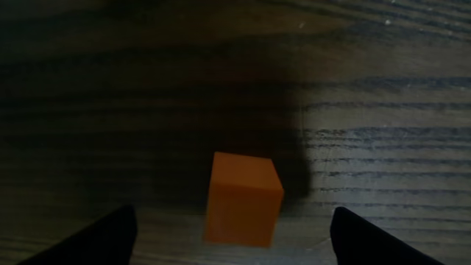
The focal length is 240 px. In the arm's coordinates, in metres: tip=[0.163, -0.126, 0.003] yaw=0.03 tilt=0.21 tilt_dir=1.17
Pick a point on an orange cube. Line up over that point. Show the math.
Orange cube: at (246, 188)
Where the gripper would land: (230, 221)
Offset right in the picture ≈ 0.005 m
Offset up in the picture ≈ 0.019 m
Picture right, in the arm's axes = (cos(yaw), sin(yaw)) = (cos(0.03), sin(0.03)) = (1.000, 0.030)
Picture up, in the arm's axes = (-sin(yaw), cos(yaw)) = (-0.030, 1.000)
Move = offset right · picture right + offset up · picture up = 0.005 · (1.000, 0.030) + 0.019 · (-0.030, 1.000) = (0.004, 0.019) m
New position = tip + move = (0.163, -0.126) + (0.004, 0.019) = (0.167, -0.107) m
Distance to move = √(0.004² + 0.019²) = 0.019 m
Lined up before moving (within 0.02 m)? 0.019 < 0.02, so yes
